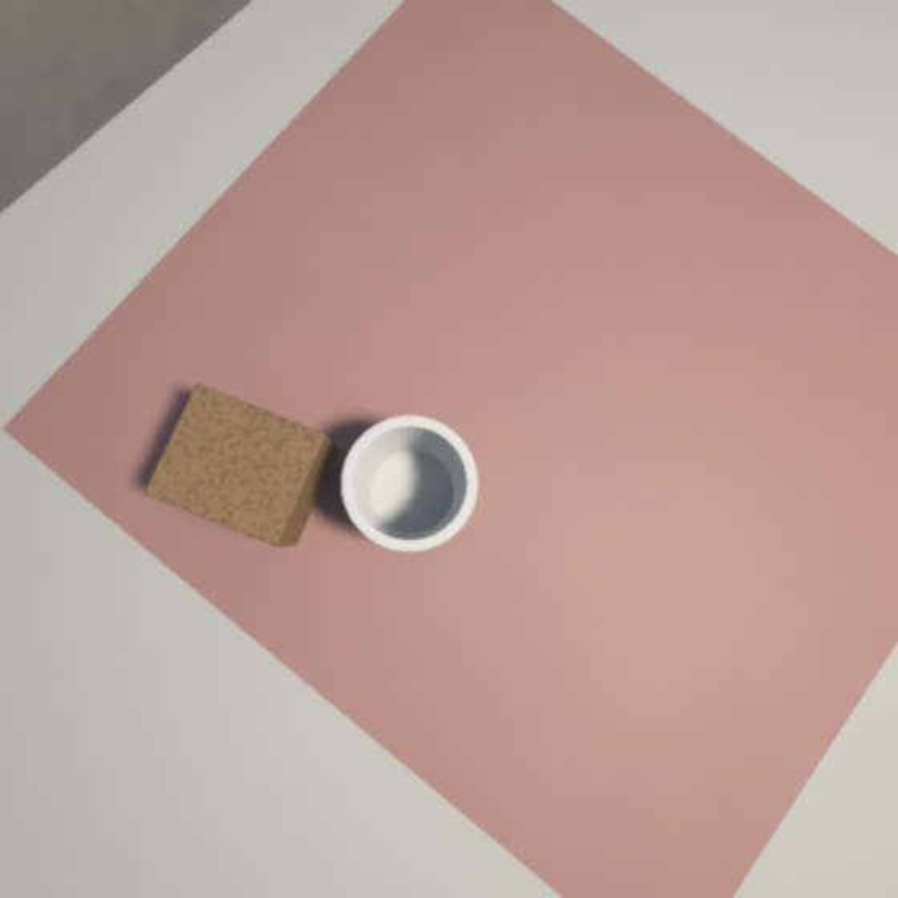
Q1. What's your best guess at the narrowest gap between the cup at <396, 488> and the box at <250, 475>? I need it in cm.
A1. approx. 1.4 centimetres

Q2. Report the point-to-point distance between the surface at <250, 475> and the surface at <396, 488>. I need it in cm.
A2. approx. 7.4 centimetres

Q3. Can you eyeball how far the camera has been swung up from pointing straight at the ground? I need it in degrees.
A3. approx. 8°

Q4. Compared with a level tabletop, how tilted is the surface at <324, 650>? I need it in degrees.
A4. approx. 0°

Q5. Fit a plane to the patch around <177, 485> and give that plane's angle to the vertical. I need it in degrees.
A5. approx. 90°

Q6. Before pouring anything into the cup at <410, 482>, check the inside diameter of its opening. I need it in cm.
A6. approx. 4.7 centimetres

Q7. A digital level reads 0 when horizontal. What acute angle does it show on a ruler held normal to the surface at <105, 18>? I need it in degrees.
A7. approx. 0°

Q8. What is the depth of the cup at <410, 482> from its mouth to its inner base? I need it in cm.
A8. approx. 5.3 centimetres

